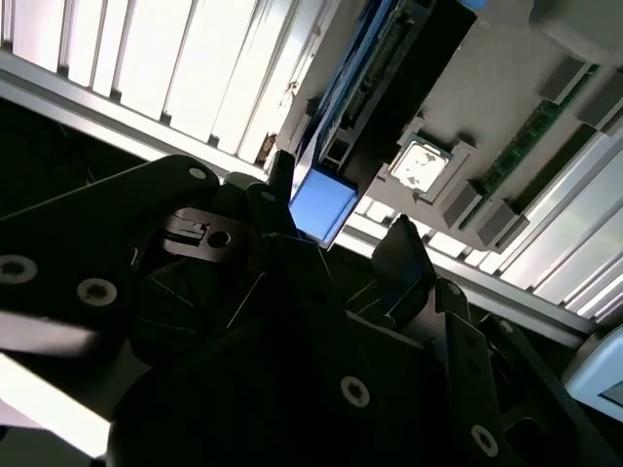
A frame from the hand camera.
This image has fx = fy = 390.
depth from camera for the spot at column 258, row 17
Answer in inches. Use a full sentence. The distance between the lens and the spot at column 258, row 17 is 10.2 in.
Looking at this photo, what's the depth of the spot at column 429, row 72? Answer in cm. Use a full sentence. The z-distance from the camera to the spot at column 429, row 72 is 12.6 cm.
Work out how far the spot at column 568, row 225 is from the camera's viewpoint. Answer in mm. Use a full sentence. From the viewpoint of this photo, the spot at column 568, row 225 is 326 mm away.
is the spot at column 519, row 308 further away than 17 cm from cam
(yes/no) yes
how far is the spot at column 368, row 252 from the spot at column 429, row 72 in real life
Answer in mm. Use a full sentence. The straight-line distance between the spot at column 429, row 72 and the spot at column 368, row 252 is 236 mm.
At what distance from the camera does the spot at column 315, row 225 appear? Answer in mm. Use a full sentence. Relative to the camera, the spot at column 315, row 225 sits at a depth of 155 mm.
